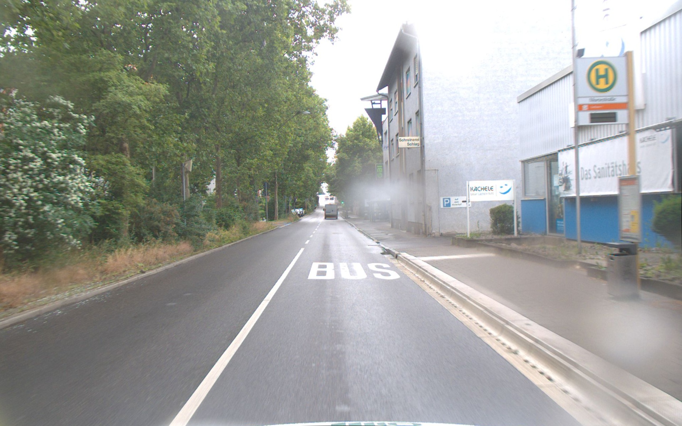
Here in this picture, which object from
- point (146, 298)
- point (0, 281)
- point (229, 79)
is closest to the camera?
point (0, 281)

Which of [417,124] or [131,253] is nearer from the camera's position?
[131,253]

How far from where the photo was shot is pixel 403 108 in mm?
34542

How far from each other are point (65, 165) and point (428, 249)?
11834 mm

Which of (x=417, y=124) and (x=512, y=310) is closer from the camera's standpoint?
(x=512, y=310)

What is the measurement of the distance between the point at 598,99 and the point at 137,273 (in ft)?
34.1

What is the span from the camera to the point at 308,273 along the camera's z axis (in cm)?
1375

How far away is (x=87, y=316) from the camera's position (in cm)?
860

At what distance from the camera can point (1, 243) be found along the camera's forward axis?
9.91 m

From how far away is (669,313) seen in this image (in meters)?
6.89

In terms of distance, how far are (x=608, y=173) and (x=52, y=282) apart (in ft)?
43.8

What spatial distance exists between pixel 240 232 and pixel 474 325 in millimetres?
23839

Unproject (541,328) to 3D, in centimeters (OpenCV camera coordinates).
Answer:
(223, 130, 655)

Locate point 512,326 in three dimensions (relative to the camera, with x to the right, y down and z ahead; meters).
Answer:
(2.01, 1.36, 6.94)

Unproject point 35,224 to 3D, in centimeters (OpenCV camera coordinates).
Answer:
(-573, 27, 1058)

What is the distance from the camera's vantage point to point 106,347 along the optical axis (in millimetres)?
6576

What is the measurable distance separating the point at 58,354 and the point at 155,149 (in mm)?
12507

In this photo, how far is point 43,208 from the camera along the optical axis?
10.0 m

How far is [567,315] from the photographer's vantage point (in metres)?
7.11

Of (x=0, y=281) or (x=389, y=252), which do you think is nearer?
(x=0, y=281)

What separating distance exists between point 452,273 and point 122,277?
707cm

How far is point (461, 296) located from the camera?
9.64m

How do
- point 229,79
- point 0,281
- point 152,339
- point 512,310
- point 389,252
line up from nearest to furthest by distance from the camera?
point 152,339, point 512,310, point 0,281, point 389,252, point 229,79
